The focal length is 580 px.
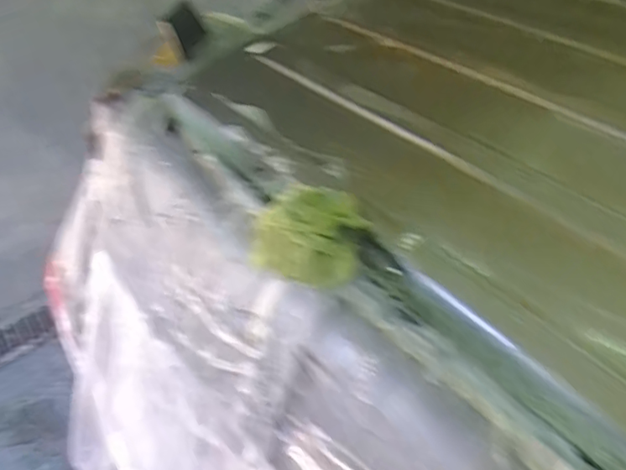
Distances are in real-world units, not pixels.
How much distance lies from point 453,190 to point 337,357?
0.272 m

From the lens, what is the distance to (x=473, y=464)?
0.456 m

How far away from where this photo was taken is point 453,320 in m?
0.530

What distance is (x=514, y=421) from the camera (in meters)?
0.446

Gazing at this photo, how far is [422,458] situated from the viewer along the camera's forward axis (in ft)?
1.583

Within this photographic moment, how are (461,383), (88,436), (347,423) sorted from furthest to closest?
(88,436), (347,423), (461,383)

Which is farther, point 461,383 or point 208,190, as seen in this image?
point 208,190

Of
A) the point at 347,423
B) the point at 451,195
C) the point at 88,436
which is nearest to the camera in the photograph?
the point at 347,423

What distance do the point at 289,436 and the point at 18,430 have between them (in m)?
2.039

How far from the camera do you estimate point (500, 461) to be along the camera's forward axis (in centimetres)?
44.5

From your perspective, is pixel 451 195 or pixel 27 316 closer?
pixel 451 195

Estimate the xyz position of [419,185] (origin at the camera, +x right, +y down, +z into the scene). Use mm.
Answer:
(135, -63, 729)

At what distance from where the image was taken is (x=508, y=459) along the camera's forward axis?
442mm

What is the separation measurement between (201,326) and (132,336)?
0.242 metres

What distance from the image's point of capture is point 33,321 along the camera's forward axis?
259.8 cm

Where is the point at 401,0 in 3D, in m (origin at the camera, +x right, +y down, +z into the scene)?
(0.145, -0.385, 0.952)

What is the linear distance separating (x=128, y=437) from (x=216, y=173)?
51.1 cm

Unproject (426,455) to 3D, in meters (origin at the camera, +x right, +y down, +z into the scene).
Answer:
(0.094, 0.182, 0.480)

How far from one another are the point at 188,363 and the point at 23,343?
2.061 m

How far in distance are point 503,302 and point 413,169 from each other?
10.22 inches

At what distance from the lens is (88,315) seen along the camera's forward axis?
3.459 ft

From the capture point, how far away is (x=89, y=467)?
1121 mm

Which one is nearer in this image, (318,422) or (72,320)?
(318,422)
